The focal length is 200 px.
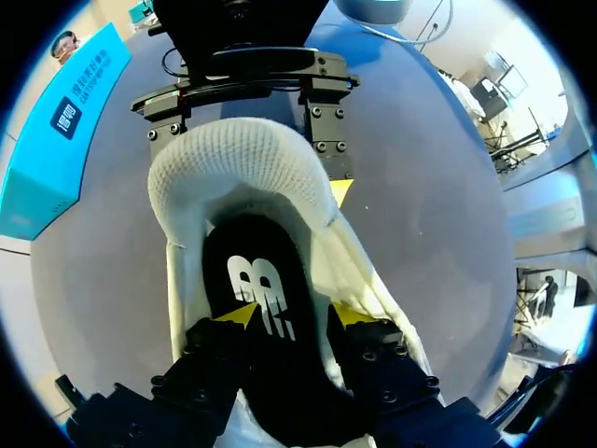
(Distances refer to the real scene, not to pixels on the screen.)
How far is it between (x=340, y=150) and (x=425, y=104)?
0.777 ft

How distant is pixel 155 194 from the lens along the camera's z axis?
0.198 ft

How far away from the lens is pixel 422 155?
0.179m

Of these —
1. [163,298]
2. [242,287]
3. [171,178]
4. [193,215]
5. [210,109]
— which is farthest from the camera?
[210,109]

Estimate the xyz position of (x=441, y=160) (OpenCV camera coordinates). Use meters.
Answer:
(0.176, -0.083, 0.182)

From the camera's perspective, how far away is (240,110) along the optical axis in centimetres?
16.8

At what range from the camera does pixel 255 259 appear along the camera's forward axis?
11.2 centimetres

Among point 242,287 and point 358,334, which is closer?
point 358,334

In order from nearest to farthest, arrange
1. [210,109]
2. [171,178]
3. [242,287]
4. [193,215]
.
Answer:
[171,178] < [193,215] < [242,287] < [210,109]

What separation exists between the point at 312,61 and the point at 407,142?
15.8cm

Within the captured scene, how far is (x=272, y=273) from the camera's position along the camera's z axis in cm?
11.2

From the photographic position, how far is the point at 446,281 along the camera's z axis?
158 mm

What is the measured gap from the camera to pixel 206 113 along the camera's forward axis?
0.541ft

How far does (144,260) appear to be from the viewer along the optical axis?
0.138m

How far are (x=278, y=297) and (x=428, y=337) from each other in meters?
0.168

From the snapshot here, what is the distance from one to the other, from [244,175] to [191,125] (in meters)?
0.155

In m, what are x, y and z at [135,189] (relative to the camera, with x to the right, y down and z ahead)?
(-0.161, -0.039, 0.146)

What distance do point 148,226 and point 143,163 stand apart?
0.070m

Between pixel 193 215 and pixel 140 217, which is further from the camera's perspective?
pixel 140 217

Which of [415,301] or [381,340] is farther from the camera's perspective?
[415,301]

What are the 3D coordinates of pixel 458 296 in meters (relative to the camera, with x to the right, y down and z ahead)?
(0.182, 0.076, 0.157)

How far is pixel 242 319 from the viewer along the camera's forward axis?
0.089 meters

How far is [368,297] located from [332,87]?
10.7 centimetres
